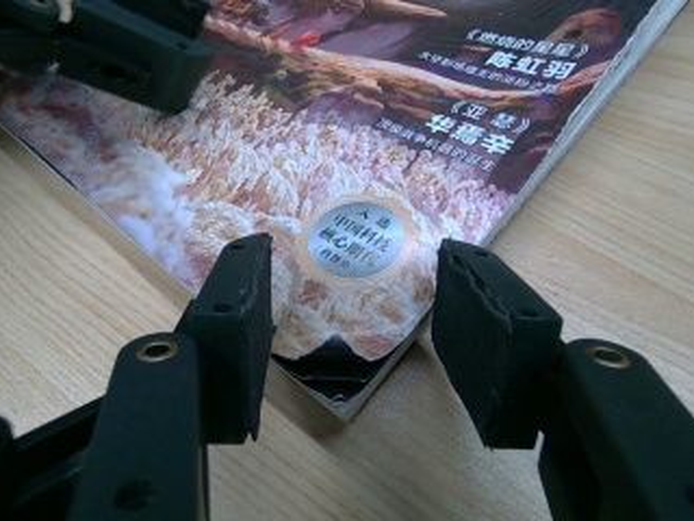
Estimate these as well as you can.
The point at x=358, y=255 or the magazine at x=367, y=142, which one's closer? point at x=358, y=255
